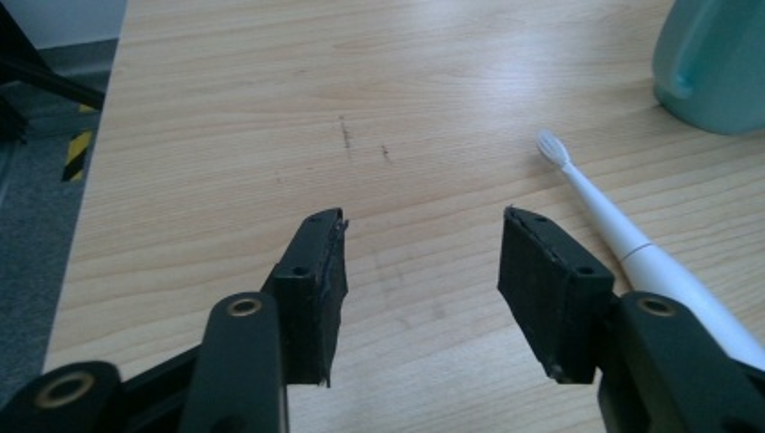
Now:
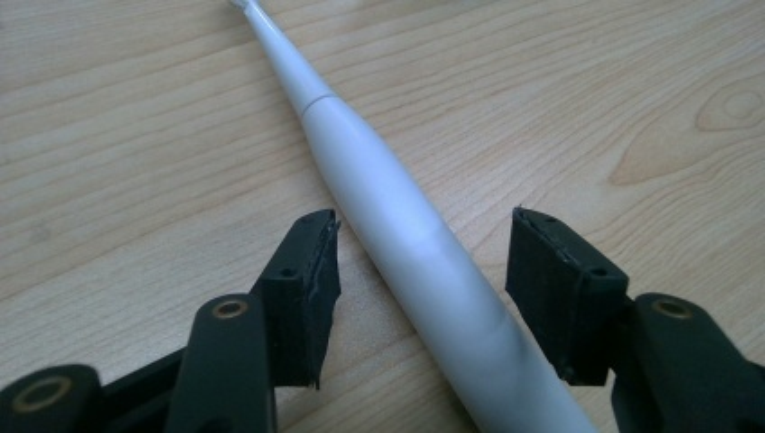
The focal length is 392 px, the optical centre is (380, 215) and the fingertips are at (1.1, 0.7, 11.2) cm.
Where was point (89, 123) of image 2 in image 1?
[455, 236]
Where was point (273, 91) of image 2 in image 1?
[581, 226]
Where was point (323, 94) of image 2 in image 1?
[643, 240]
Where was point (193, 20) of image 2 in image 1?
[511, 167]
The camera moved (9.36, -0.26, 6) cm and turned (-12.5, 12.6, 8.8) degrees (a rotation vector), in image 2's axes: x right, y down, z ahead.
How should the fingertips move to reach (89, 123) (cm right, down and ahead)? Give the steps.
Match in image 1: (455, 236)
Lens distortion: small
With the camera's turn undone = (455, 236) rotated by (12.5, -12.6, -8.8) degrees = (364, 145)
Shift in x = 364 - 89 = 275 px
Pixels from centre = 364 - 380 = -16 px
Depth = (focal length * move right - pixels from centre * move ahead) / shift = (392 * 9.36 - (-16) * 6) / 275 = (3669.12 - (-96)) / 275 = 3765.12 / 275 = 13.7 cm
Right of the camera ≈ -10.3 cm
Down from the camera ≈ -3.3 cm
Offset = (right, down, depth) - fingertips = (-10.3, -3.3, 13.7) - (1.1, 0.7, 11.2) = (-11.4, -4.0, 2.5) cm
Between the fingers? no
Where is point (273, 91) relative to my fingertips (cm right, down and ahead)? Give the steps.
Match in image 1: (581, 226)
Lens distortion: small
With the camera's turn undone = (581, 226) rotated by (12.5, -12.6, -8.8) degrees = (478, 119)
Shift in x = 478 - 273 = 205 px
Pixels from centre = 478 - 380 = 98 px
Depth = (focal length * move right - pixels from centre * move ahead) / shift = (392 * 9.36 - 98 * 6) / 205 = (3669.12 - 588) / 205 = 3081.12 / 205 = 15.0 cm
Right of the camera = (x - centre x) * depth / focal length = (273 - 380) * 15.0 / 392 = -4.1 cm
Down from the camera = (y - centre y) * depth / focal length = (91 - 215) * 15.0 / 392 = -4.7 cm
Offset = (right, down, depth) - fingertips = (-4.1, -4.7, 15.0) - (1.1, 0.7, 11.2) = (-5.2, -5.4, 3.8) cm
Between the fingers? no
